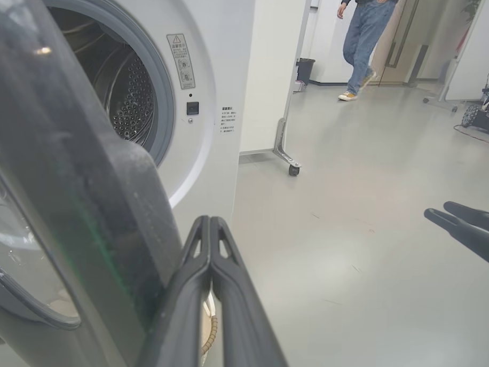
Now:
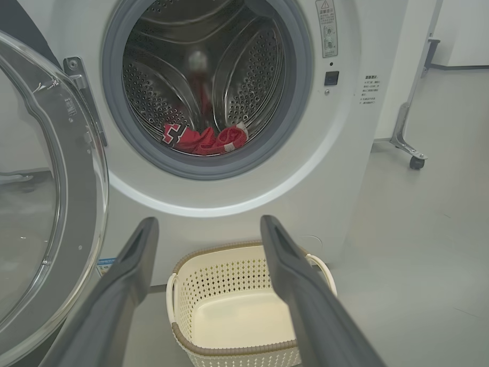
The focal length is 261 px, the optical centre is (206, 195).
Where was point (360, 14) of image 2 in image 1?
[209, 52]
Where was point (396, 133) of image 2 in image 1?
[277, 144]
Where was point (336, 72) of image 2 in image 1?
[196, 103]
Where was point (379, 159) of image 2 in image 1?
[265, 168]
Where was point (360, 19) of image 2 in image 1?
[209, 56]
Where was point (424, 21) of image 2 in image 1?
[292, 48]
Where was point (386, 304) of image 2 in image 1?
[269, 303]
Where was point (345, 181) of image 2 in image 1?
[219, 200]
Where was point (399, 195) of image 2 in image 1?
[281, 199]
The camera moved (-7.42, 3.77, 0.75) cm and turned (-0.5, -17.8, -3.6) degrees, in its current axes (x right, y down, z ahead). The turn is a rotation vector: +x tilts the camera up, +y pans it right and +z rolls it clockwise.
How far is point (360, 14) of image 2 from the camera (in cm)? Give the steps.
Match in image 1: (209, 52)
Lens distortion: too large to triangulate
Depth ≈ 32.8 cm
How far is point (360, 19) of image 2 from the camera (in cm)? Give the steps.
Match in image 1: (209, 56)
Lens distortion: too large to triangulate
Depth ≈ 33.1 cm
